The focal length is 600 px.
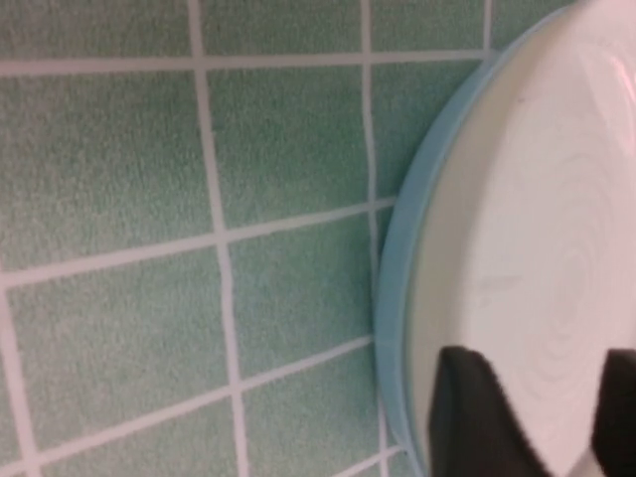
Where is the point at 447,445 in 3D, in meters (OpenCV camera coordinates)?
(0.017, 0.027, 0.080)

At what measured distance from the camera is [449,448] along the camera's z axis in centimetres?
7.9

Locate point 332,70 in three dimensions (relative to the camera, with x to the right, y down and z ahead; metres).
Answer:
(0.004, -0.052, 0.182)

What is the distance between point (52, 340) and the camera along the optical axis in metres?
0.148

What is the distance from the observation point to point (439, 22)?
0.197 meters

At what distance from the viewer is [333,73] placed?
18.2cm

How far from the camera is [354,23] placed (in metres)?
0.183

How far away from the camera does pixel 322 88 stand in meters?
0.182

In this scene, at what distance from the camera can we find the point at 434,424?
0.271 ft

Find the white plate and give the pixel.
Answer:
(526,199)

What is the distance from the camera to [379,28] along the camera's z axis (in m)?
0.188
